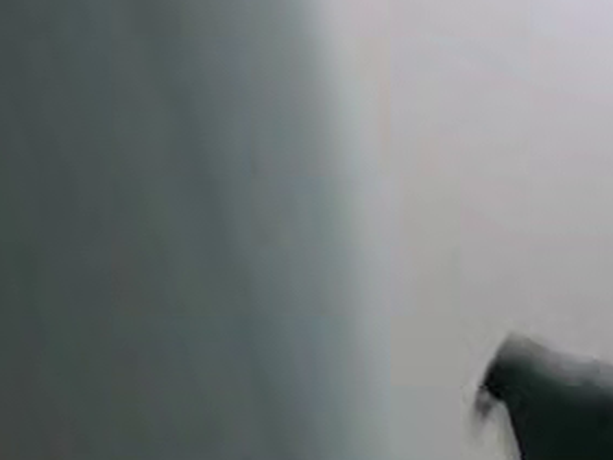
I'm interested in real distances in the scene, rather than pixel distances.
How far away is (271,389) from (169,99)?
21 millimetres

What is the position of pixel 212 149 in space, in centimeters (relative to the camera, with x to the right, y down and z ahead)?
(-0.5, -0.5, 5.2)

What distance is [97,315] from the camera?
0.168 feet

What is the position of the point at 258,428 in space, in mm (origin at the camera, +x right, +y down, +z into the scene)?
(-3, 13, 60)

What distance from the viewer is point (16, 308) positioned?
0.049m

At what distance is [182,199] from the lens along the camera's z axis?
0.169 feet

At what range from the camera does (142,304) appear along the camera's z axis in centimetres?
5.1

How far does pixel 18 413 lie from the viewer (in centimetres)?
5.0

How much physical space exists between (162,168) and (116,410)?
1.5cm

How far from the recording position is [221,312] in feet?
0.178

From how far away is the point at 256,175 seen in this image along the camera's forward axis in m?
0.054

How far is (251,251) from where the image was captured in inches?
2.15

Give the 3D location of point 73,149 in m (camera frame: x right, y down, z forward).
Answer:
(-0.013, -0.004, 0.048)

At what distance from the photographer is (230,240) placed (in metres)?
0.054

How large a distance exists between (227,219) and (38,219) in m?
0.011
